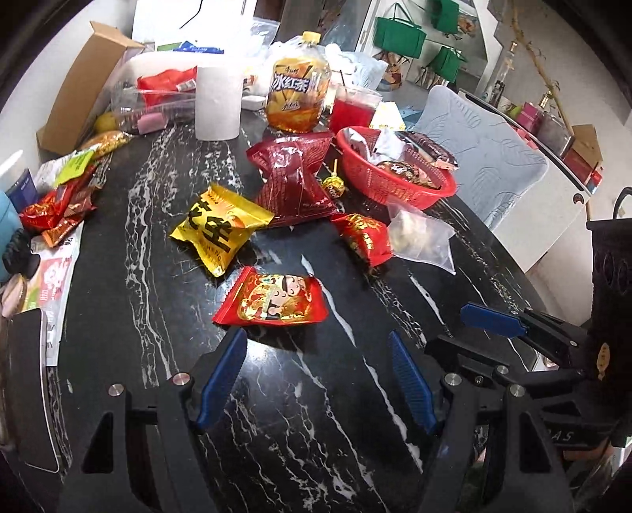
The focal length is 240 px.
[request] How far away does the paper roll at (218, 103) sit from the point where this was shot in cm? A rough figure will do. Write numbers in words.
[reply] twenty-eight centimetres
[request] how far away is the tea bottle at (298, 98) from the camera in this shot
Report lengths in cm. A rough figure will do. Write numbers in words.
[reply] thirty-four centimetres
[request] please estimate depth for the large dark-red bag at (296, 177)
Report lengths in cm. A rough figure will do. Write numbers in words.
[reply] twenty-one centimetres
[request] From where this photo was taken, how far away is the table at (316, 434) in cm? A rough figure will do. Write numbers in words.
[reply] thirteen centimetres
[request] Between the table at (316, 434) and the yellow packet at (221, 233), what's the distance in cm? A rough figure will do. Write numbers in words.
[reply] sixteen centimetres
